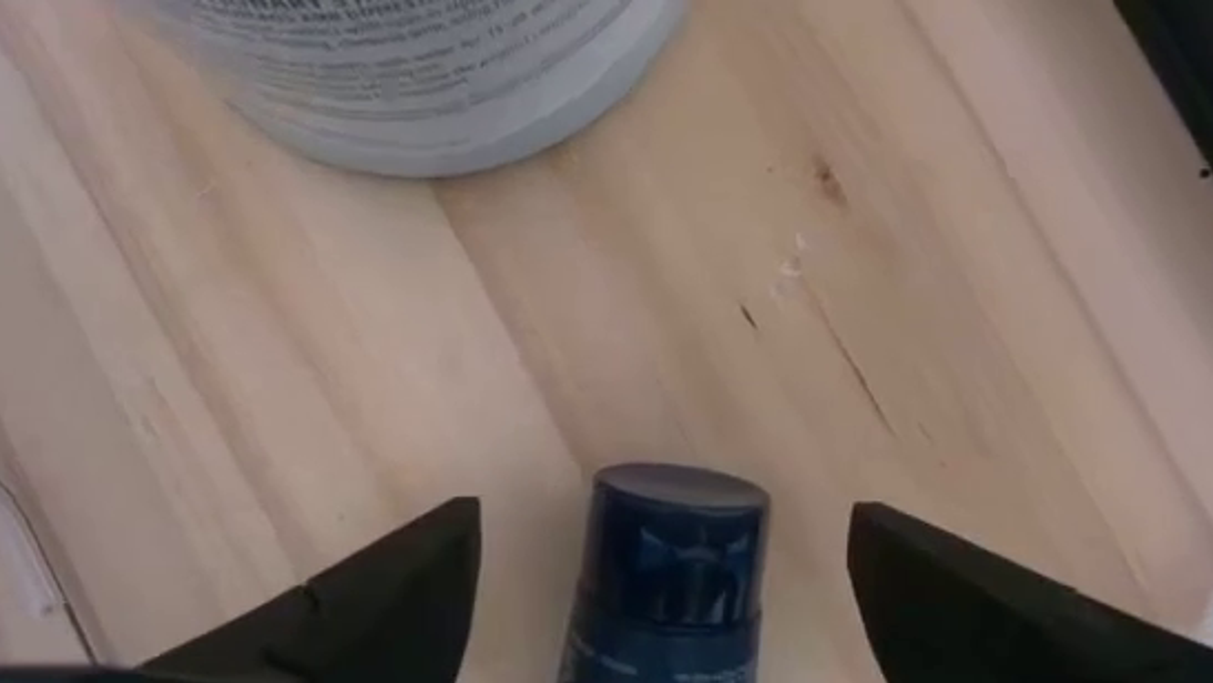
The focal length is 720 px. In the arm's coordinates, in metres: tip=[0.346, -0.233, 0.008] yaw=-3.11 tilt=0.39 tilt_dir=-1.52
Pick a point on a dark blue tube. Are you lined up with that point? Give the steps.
Dark blue tube: at (659, 633)
Spot straight below the gripper: (680, 526)
Offset right in the picture ≈ -0.004 m
Offset up in the picture ≈ -0.016 m
Picture right, in the arm's axes = (cos(yaw), sin(yaw)) = (cos(-3.11), sin(-3.11)) = (-1.000, -0.032)
Picture up, in the arm's axes = (-sin(yaw), cos(yaw)) = (0.032, -1.000)
Move = offset right × picture right + offset up × picture up = -0.004 × (-1.000, -0.032) + (-0.016) × (0.032, -1.000) = (0.003, 0.016) m
Goal = tip + move = (0.346, -0.233) + (0.003, 0.016) = (0.349, -0.217) m
Distance to move = √(0.003² + 0.016²) = 0.016 m
Lined up (within 0.02 m)? 0.016 < 0.02, so yes
